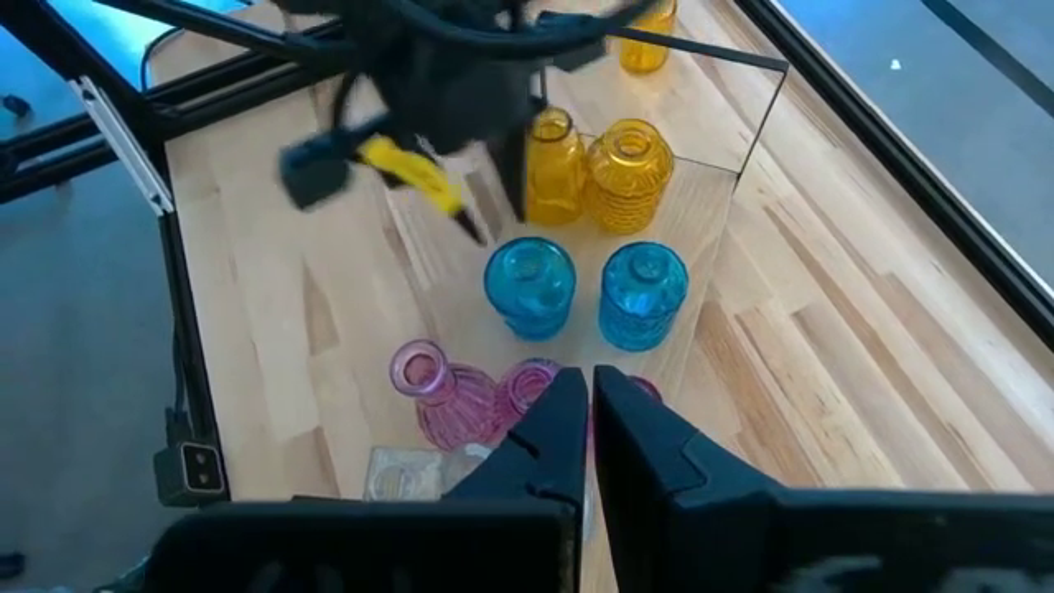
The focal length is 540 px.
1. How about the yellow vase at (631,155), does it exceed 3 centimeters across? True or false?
True.
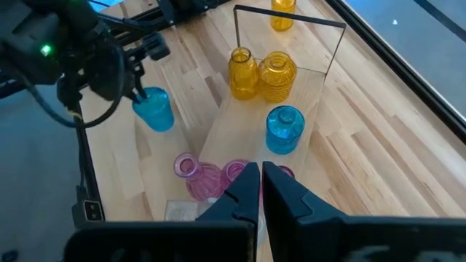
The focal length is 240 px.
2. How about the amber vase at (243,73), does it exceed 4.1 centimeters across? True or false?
True.
